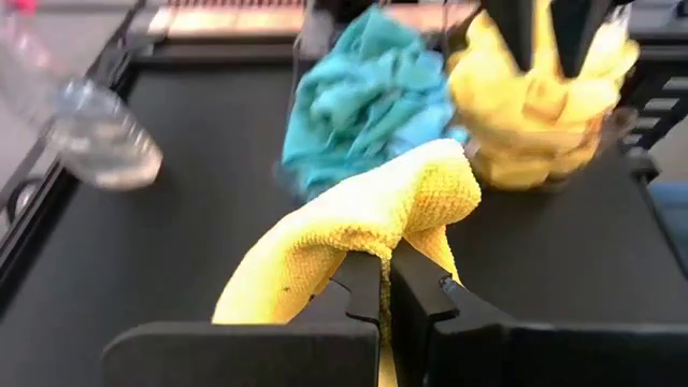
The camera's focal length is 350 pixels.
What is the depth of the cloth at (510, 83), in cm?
38.2
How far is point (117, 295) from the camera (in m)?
0.37
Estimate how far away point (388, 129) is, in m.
0.33
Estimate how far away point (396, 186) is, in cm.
9.8
